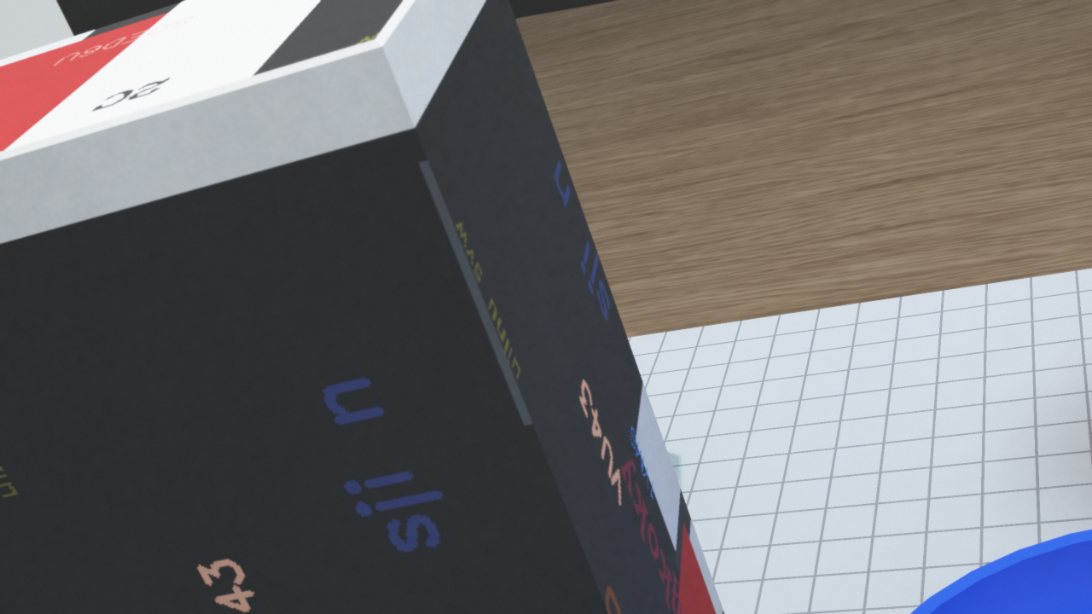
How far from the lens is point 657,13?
12.442ft

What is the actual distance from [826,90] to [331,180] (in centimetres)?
281.9

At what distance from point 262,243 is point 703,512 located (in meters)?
0.192

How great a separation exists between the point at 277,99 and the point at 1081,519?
8.19 inches

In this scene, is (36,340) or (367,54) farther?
(36,340)

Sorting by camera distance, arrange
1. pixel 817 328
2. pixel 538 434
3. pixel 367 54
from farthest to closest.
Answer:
pixel 817 328
pixel 538 434
pixel 367 54

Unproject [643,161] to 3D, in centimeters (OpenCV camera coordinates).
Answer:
(20.1, -29.9, 288.2)

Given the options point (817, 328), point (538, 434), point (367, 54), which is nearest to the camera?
point (367, 54)

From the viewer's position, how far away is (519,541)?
194mm

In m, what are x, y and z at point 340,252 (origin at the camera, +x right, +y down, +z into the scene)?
(-0.026, -0.007, 0.176)

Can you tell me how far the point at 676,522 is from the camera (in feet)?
0.840

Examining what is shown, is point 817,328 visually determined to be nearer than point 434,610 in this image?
No

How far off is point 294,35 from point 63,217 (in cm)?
3.7

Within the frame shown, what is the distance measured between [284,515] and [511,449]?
0.035 metres

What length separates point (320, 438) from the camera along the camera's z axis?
0.190 m

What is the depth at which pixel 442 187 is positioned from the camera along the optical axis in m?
0.171

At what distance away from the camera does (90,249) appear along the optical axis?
0.180 metres

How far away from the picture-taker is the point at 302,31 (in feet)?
0.589

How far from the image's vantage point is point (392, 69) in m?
0.163

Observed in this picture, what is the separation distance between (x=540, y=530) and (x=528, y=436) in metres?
0.016

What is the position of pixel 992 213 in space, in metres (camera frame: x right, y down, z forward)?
(0.701, -0.147, 2.204)

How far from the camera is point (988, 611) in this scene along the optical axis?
0.842 ft
